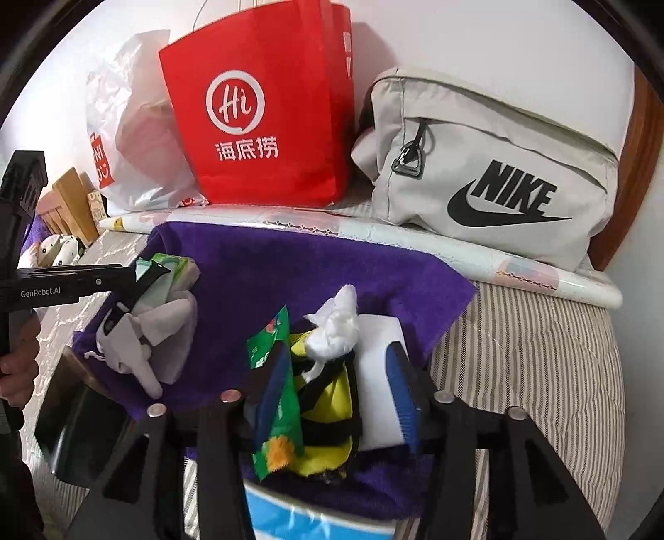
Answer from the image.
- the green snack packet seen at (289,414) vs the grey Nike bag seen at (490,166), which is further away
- The grey Nike bag
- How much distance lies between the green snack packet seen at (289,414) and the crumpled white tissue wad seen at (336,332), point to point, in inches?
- 2.0 inches
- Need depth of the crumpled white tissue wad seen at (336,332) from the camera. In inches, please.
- 5.1 inches
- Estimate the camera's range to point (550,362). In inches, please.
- 7.0 inches
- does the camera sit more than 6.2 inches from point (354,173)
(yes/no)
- Yes
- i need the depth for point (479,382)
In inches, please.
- 7.1 inches
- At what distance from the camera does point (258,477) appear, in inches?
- 4.0 inches
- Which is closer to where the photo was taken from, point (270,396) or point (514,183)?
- Point (270,396)
